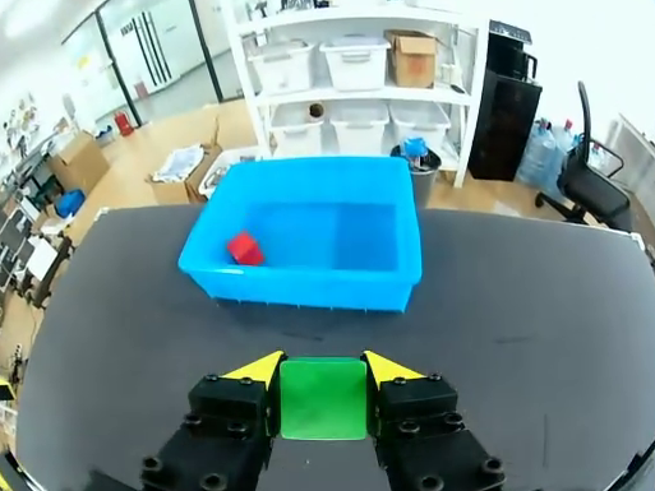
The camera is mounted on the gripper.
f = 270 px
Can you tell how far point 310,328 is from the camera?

It's 10.1 inches away.

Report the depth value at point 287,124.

About 53.6 inches from the camera.

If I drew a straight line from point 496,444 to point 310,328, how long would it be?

That's roughly 8.5 inches.

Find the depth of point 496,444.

6.1 inches.

